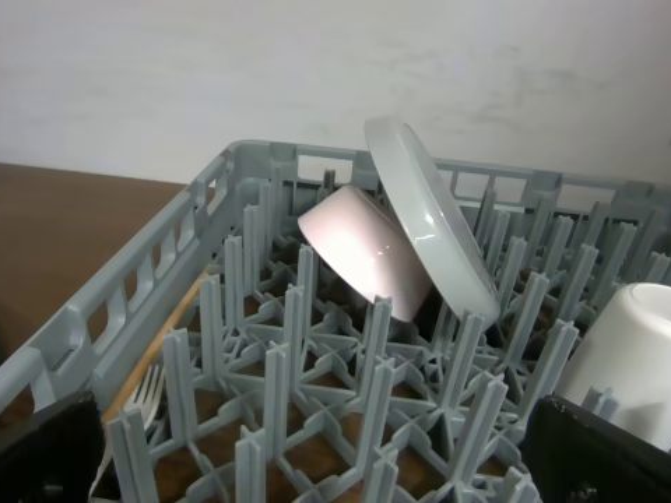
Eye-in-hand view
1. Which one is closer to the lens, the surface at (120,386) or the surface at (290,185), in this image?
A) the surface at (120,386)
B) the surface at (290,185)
A)
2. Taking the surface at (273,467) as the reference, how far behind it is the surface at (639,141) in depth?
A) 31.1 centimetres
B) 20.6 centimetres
A)
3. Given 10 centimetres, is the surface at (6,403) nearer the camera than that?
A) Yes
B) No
B)
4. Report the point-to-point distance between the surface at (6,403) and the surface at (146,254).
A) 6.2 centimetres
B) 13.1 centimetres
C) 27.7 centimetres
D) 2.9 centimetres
B)
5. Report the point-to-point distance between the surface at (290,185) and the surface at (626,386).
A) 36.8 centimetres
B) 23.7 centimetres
A)
